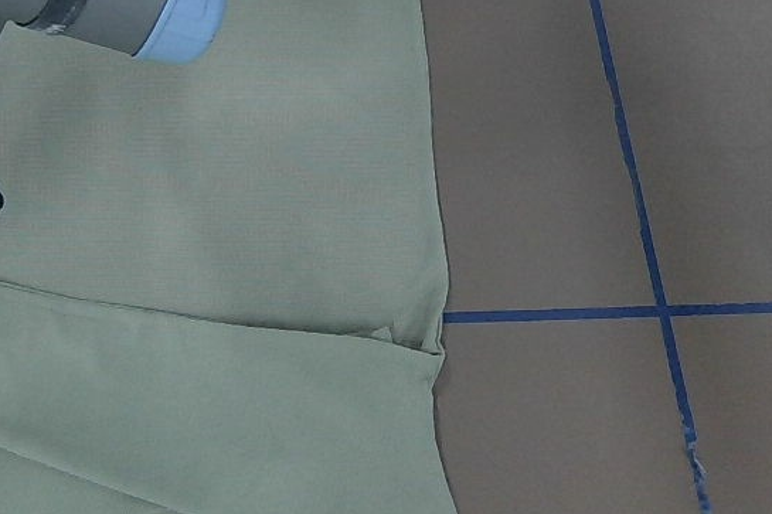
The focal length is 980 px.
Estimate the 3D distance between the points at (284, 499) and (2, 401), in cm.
24.0
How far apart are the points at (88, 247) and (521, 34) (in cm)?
47.2
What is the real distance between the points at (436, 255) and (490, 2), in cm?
28.9
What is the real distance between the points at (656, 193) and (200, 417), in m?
0.468
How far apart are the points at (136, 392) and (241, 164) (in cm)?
22.5
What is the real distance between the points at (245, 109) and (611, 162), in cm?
34.7
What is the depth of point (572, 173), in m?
0.914
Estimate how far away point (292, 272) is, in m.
0.850
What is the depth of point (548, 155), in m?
0.919
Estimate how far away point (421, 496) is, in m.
0.769
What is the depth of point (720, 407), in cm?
82.1
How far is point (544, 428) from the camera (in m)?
0.811
